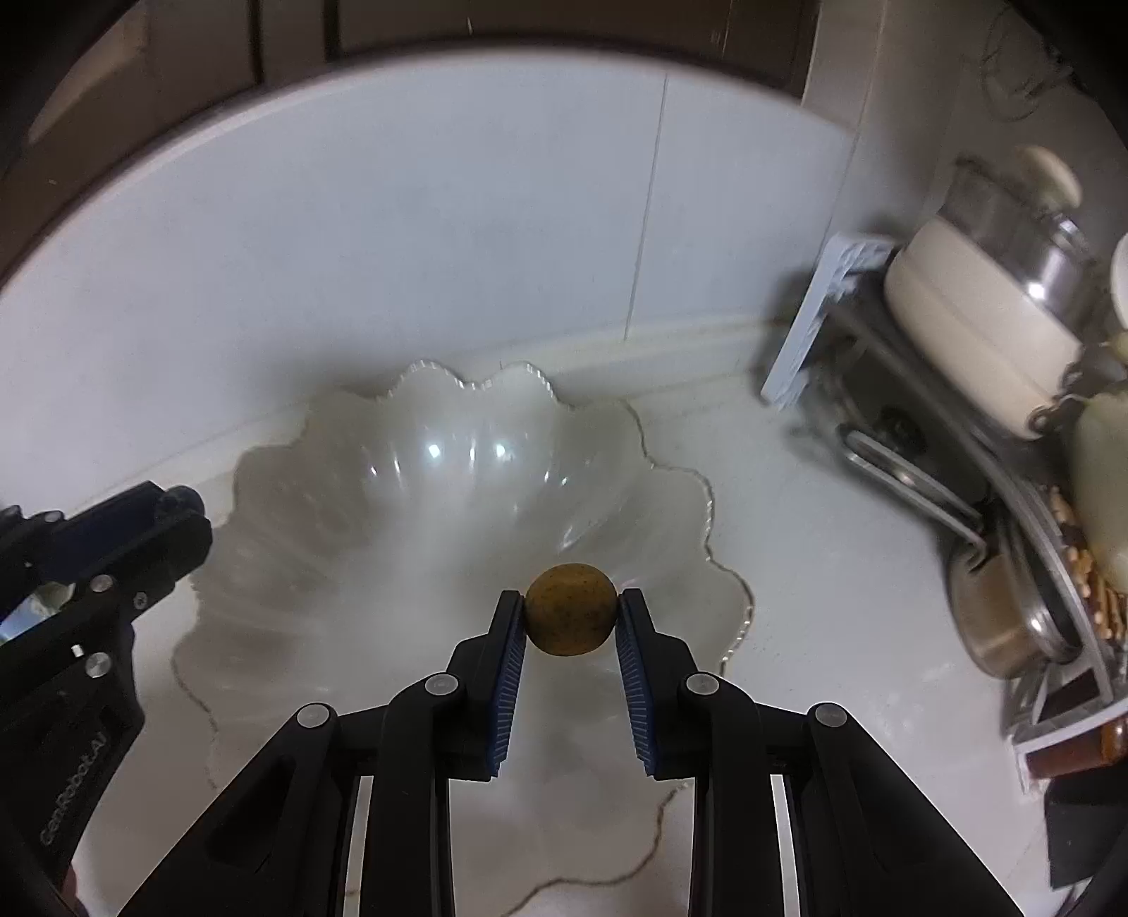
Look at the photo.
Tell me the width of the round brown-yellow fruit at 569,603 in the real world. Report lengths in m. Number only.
0.025
